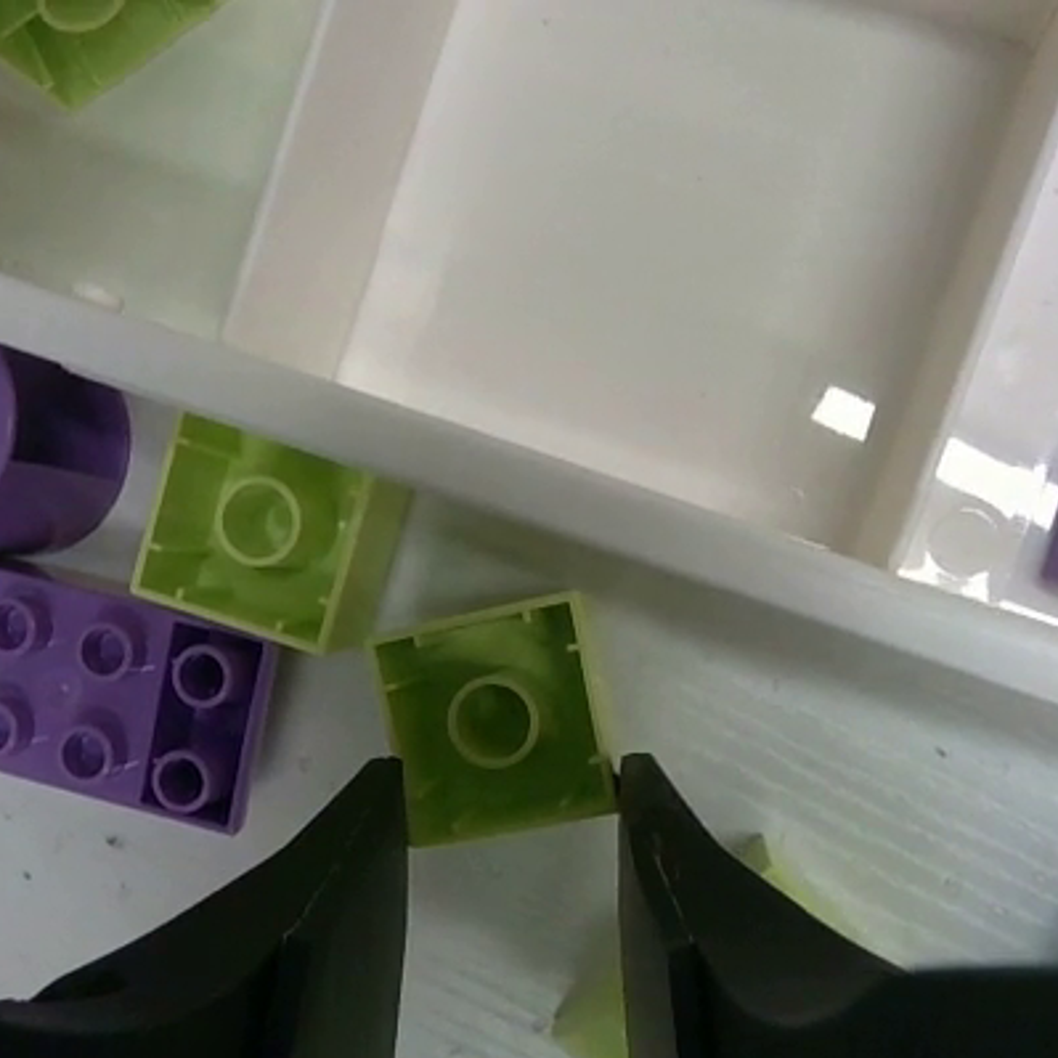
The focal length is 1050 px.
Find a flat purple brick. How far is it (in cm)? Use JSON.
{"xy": [72, 690], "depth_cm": 16.0}
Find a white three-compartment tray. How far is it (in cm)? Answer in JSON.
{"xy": [629, 505], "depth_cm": 10.4}
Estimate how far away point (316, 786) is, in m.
0.176
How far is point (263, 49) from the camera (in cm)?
16.5
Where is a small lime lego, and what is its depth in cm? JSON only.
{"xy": [489, 711], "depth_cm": 14.9}
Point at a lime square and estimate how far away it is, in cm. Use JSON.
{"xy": [266, 531], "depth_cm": 15.4}
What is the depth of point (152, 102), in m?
0.168
